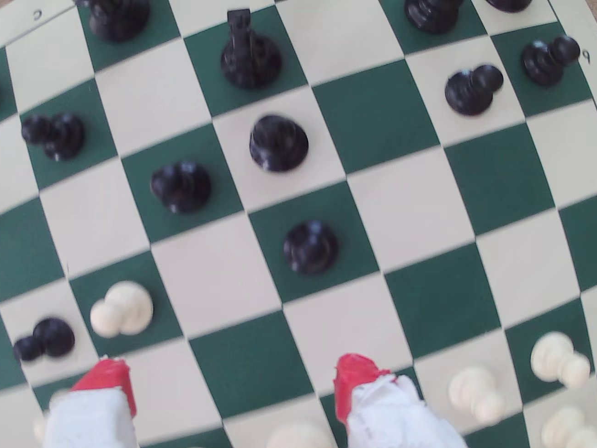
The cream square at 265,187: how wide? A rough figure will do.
0.04 metres

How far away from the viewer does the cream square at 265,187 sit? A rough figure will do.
0.20 metres

